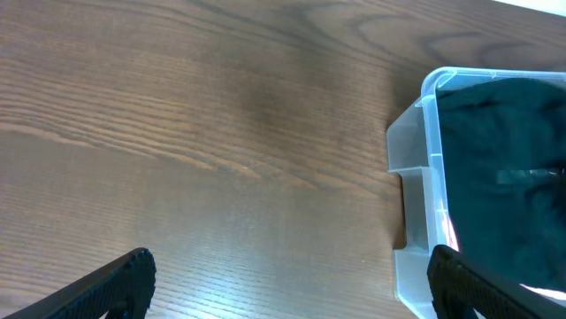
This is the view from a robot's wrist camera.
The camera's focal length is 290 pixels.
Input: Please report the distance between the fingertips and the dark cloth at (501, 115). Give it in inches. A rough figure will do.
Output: 11 inches.
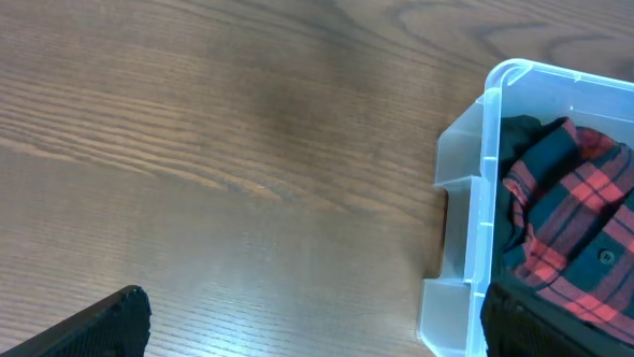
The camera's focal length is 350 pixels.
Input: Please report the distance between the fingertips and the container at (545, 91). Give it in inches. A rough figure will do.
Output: 12 inches.
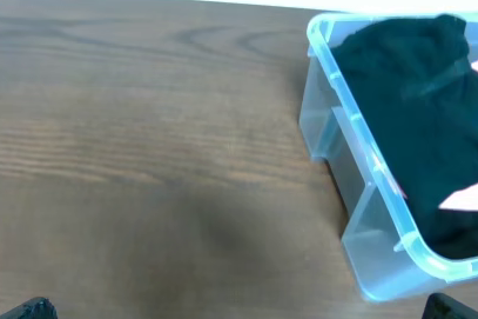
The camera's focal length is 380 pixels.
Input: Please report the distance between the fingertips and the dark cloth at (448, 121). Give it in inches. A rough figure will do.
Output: 11 inches.
